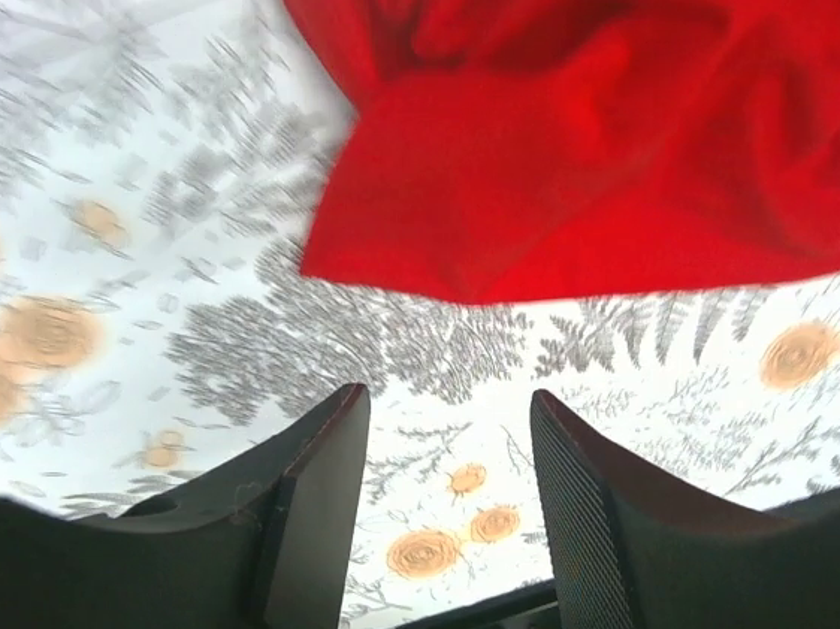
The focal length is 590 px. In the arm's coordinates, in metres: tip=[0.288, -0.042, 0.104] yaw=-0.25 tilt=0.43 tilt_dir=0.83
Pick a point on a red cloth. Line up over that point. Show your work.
Red cloth: at (725, 79)
Going straight down, the gripper lands at: (401, 272)
Error right in the image ~ 0.115 m
Error up in the image ~ 0.066 m
Image right, in the arm's axes = (cos(yaw), sin(yaw)) = (cos(-0.25), sin(-0.25)) = (0.969, -0.247)
Image up, in the arm's axes = (-sin(yaw), cos(yaw)) = (0.247, 0.969)
Move = error right * image right + error up * image up = 0.115 * (0.969, -0.247) + 0.066 * (0.247, 0.969) = (0.128, 0.036) m
Goal = tip + move = (0.288, -0.042) + (0.128, 0.036) = (0.416, -0.006) m
Distance to move = sqrt(0.128**2 + 0.036**2) = 0.133 m
Lined up already (within 0.02 m)? 0.133 >= 0.02, so no
